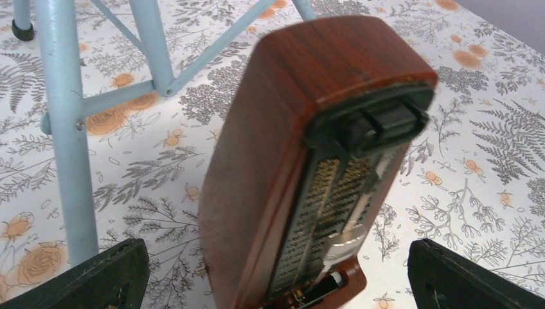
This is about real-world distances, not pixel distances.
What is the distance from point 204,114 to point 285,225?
0.783ft

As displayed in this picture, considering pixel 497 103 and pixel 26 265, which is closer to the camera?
pixel 26 265

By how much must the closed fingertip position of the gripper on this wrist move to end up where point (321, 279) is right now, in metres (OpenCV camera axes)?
(0.025, 0.035, 0.059)

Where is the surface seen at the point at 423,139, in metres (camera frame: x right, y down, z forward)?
(0.173, -0.017, 0.320)

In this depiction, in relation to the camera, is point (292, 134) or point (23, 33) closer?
point (292, 134)

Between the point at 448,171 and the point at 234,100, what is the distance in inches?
11.76

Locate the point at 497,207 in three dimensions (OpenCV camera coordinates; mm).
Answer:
(229, 55, 281)

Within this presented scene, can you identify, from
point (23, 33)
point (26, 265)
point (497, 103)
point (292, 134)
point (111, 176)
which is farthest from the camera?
point (497, 103)

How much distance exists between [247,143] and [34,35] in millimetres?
403

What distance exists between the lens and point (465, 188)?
11.39 inches

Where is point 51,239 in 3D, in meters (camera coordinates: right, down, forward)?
(-0.172, 0.066, 0.213)

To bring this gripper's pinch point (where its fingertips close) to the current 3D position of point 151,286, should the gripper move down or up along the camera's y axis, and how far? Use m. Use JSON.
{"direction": "down", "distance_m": 0.064}

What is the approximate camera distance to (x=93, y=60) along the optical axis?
1.069ft

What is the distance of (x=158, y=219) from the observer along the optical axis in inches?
9.14

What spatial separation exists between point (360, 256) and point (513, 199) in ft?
0.622

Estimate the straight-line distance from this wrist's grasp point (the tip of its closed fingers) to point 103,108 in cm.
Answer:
14.6

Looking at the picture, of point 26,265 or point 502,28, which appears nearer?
point 26,265

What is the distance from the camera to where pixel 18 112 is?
10.76 inches

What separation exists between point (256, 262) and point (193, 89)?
26.1cm

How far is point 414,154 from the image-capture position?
306 millimetres

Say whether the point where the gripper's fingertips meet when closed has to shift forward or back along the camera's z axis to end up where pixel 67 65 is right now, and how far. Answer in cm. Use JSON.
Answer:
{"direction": "forward", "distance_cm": 2.0}

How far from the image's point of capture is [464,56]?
428mm

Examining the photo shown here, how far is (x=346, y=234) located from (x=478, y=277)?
0.043 m

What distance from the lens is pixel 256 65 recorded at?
0.215 feet

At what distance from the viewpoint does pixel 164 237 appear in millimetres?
225

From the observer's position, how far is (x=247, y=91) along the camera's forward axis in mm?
72

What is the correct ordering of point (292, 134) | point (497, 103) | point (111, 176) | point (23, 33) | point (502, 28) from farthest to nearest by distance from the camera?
point (502, 28) > point (497, 103) > point (23, 33) > point (111, 176) > point (292, 134)
